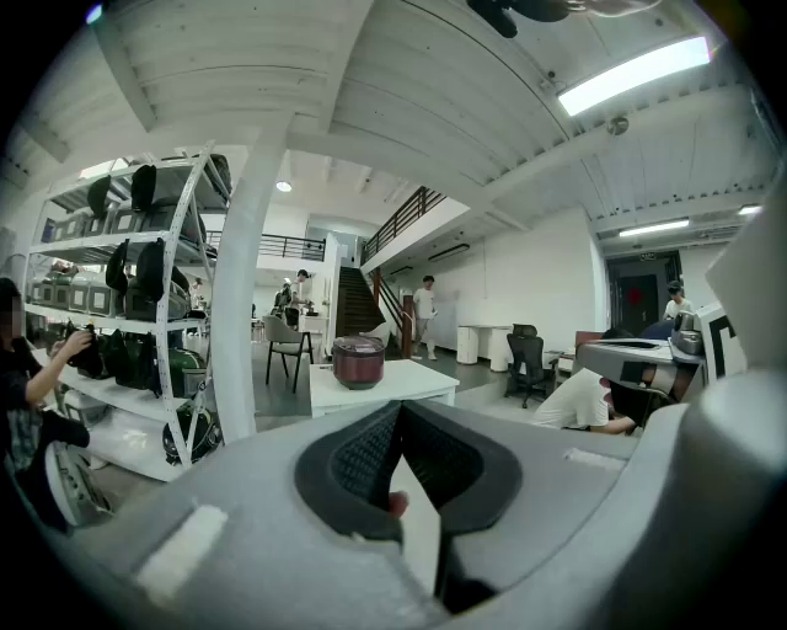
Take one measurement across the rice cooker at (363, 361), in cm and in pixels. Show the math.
Actual size ≈ 24.6 cm
Endpoints: (332, 361), (384, 361)
Apparent size = 384 - 332 = 52 px
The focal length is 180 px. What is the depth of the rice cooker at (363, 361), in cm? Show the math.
Distance from the camera = focal length * actual size / apparent size = 180 * 24.6 / 52 = 85.2 cm
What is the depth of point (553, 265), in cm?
229.4
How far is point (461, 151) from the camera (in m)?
1.561
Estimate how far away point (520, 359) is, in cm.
217.7
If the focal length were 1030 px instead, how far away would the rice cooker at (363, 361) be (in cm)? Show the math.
Distance from the camera = focal length * actual size / apparent size = 1030 * 24.6 / 52 = 487.3 cm
